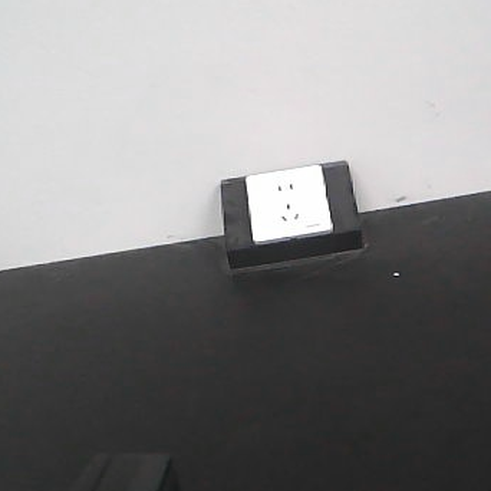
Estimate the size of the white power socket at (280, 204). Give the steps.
Real span: about 8.2 cm
Opposite edges: (250, 209), (326, 198)
Span in the image = sqrt((326 - 250)^2 + (209 - 198)^2) = 77 px
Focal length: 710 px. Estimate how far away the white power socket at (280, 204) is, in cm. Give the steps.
Distance from the camera = focal length * real span / span in the image = 710 * 8.2 / 77 = 75.6 cm
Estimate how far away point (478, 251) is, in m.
0.722
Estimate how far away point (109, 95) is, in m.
0.733
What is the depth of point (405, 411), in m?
0.542
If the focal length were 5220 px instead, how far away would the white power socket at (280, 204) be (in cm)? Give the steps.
Distance from the camera = focal length * real span / span in the image = 5220 * 8.2 / 77 = 555.9 cm
